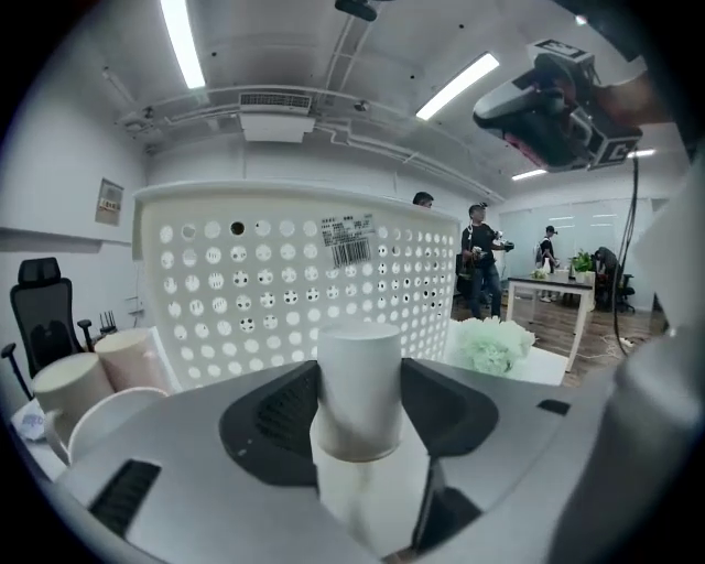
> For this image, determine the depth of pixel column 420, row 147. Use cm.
287.6cm.
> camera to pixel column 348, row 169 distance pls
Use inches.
101.4in.
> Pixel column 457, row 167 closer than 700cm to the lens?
Yes.
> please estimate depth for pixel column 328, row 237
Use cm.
12.5cm.
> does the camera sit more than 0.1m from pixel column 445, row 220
Yes.
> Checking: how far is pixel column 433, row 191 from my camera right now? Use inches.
128.4in.
